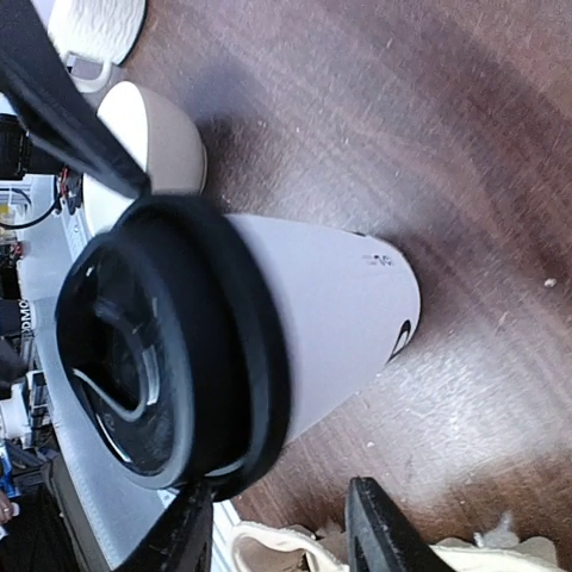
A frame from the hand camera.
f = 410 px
Input: In the picture from the camera on the wrist, what's the up/down difference between the black lid at [173, 346] and the gripper's direction line in centimetres? No need to be exact. Return JSON. Positive means up.
Output: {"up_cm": 4}
Input: Should the jaws be shifted right to match up with the black lid at [173, 346]? Return JSON.
Output: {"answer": false}
